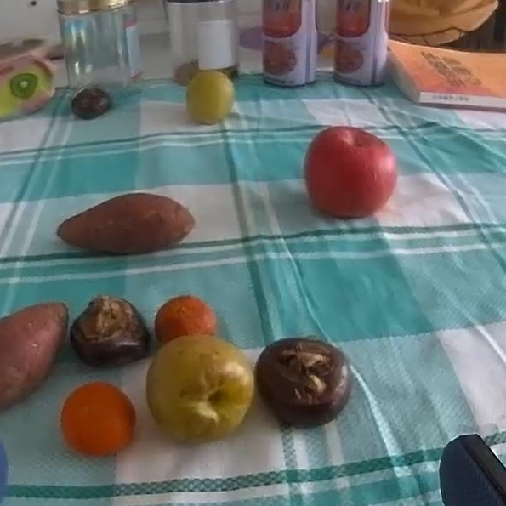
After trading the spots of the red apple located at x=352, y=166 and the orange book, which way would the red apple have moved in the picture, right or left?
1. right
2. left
1
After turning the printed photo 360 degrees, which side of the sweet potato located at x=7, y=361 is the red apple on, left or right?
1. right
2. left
1
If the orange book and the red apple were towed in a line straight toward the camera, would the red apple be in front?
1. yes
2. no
1
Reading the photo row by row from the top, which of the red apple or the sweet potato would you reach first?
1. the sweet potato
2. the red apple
2
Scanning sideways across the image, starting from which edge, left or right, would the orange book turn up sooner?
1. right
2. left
1
